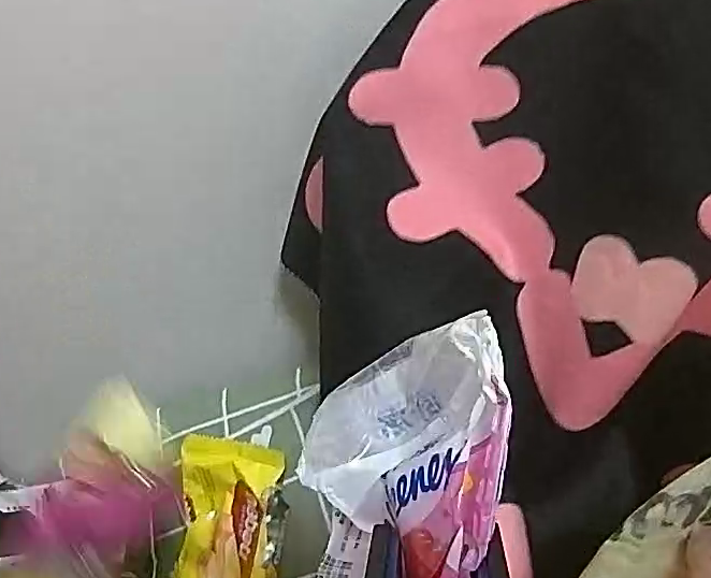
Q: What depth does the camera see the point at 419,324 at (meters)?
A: About 0.273m.
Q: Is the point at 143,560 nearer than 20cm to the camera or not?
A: No.
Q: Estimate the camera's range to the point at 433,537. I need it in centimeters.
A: About 10.4cm.
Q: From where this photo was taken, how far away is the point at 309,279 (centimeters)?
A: About 34.2cm.
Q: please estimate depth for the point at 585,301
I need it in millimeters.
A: About 271mm.
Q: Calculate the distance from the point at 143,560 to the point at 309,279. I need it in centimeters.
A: About 19.9cm.
